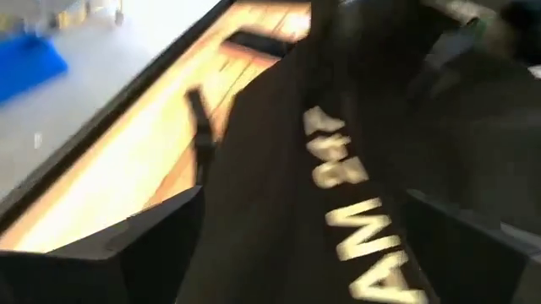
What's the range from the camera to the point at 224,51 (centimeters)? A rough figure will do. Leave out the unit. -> 53
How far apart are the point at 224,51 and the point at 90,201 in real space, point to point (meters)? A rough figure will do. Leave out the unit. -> 0.35
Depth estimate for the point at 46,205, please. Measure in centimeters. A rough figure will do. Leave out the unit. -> 34
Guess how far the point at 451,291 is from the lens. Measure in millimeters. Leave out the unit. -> 78
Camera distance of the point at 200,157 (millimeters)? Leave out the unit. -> 355
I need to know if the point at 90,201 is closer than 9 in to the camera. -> Nope
